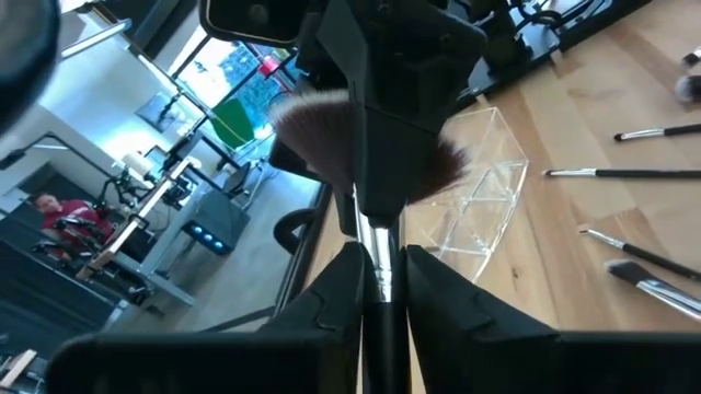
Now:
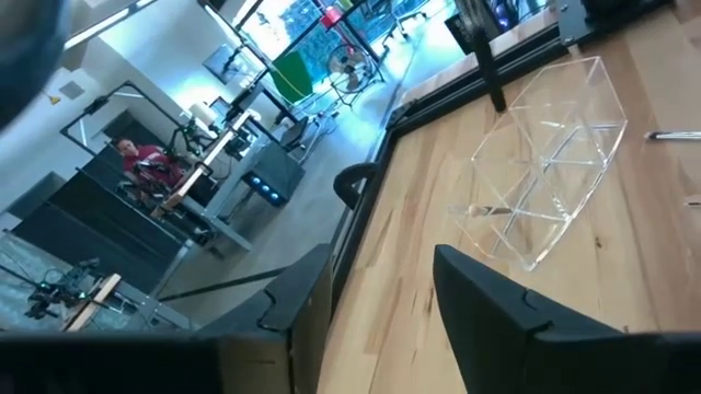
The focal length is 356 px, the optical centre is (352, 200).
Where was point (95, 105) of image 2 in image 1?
[10, 159]
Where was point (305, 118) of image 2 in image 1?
[247, 164]
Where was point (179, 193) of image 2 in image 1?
[110, 249]
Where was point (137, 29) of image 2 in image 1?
[62, 78]
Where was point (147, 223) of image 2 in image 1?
[72, 286]
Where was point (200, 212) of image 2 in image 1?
[136, 269]
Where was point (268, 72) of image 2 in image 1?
[208, 120]
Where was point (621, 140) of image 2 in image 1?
[525, 177]
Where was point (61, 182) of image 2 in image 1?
out of view
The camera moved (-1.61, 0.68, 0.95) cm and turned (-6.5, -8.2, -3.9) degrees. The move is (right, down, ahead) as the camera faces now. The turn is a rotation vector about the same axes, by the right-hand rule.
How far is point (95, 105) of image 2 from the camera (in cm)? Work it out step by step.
Same point in image 1: (10, 159)
Lens distortion: small
Without the rotation = (10, 159) rotated by (6.5, 8.2, 3.9) degrees = (95, 105)
Parallax in x = 95 - 95 = 0 px, too small to triangulate
Depth by eye: about 375.2 cm
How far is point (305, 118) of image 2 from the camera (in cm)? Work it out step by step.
Same point in image 1: (247, 164)
Lens distortion: small
Without the rotation = (247, 164) rotated by (6.5, 8.2, 3.9) degrees = (303, 119)
Parallax in x = 303 - 305 = -2 px, too small to triangulate
Depth by eye: about 460.7 cm
